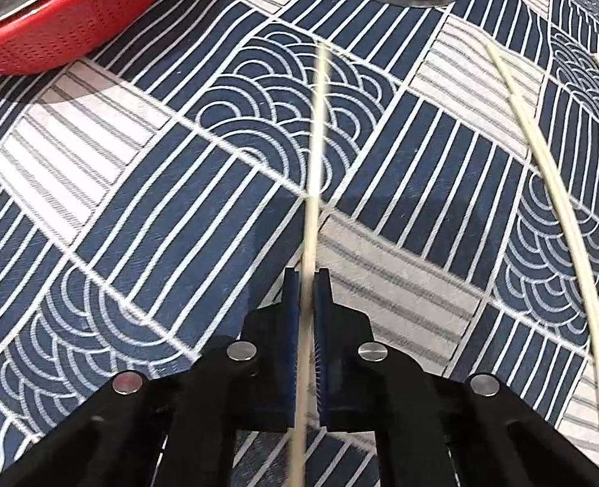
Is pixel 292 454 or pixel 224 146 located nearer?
pixel 292 454

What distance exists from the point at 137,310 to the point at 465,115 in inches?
6.71

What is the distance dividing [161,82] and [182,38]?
1.13 inches

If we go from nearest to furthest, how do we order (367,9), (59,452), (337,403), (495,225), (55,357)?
(59,452) < (337,403) < (55,357) < (495,225) < (367,9)

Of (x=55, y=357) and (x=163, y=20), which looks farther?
(x=163, y=20)

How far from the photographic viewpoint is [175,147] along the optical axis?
14.1cm

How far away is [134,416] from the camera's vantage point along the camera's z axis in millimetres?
61

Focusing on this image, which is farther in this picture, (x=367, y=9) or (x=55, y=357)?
(x=367, y=9)

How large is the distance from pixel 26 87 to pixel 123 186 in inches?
3.60

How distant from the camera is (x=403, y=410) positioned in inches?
2.49

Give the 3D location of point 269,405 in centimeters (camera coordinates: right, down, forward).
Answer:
(-0.6, 3.4, 7.1)

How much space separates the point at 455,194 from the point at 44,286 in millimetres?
179

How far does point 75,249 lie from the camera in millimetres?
128

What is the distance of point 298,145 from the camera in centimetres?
14.7

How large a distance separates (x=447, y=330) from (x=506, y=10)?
0.214 metres

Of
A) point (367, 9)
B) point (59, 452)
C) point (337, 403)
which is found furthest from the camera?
point (367, 9)

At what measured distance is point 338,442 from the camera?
0.405 ft

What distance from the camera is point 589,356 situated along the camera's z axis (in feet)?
0.452

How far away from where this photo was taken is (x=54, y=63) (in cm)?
12.7

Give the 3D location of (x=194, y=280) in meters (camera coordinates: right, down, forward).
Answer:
(-0.039, 0.014, 0.131)

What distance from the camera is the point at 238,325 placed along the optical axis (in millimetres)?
130

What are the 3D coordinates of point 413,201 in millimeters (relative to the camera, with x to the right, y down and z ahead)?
(48, -16, 146)

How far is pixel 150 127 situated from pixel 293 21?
90 mm
